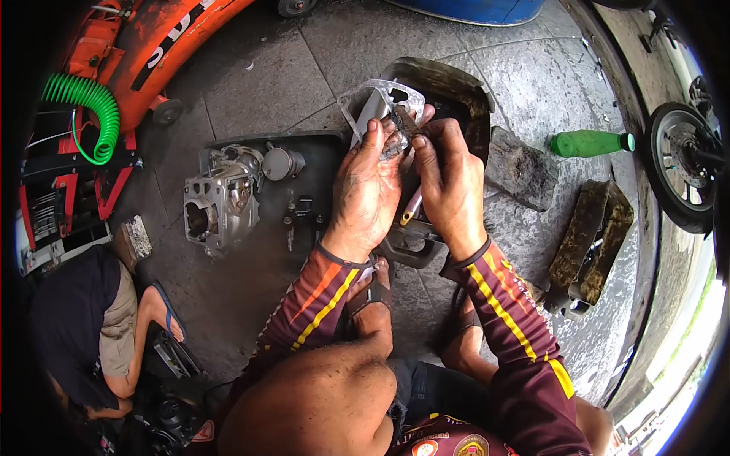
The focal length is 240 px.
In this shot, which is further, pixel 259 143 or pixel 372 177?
pixel 259 143

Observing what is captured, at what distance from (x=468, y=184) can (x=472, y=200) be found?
17 millimetres

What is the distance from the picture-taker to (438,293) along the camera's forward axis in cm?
47.9

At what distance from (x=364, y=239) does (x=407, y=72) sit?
0.293 meters

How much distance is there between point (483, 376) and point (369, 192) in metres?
0.394

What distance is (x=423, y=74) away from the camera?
325mm

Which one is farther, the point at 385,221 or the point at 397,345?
the point at 397,345

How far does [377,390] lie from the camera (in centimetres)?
17.0

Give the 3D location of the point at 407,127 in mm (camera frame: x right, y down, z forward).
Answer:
(31, -99, 217)

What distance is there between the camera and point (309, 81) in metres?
0.400

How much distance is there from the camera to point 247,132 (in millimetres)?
429

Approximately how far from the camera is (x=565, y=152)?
346 mm

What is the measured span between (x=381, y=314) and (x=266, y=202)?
12.96 inches

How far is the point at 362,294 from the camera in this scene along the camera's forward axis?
1.441 ft

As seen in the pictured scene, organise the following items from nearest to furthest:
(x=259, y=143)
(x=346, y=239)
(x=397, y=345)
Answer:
1. (x=346, y=239)
2. (x=259, y=143)
3. (x=397, y=345)

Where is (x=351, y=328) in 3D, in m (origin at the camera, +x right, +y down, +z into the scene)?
(-0.054, 0.220, 0.472)

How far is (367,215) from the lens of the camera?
0.699ft

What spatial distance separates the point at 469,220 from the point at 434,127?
96 millimetres

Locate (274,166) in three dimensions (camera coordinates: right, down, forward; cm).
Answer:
(-17.9, -10.6, 37.5)

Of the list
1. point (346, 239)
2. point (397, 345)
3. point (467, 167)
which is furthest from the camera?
point (397, 345)

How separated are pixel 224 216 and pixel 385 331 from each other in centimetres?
35.7

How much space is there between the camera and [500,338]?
0.789 feet

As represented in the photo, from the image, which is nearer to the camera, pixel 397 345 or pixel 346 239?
pixel 346 239
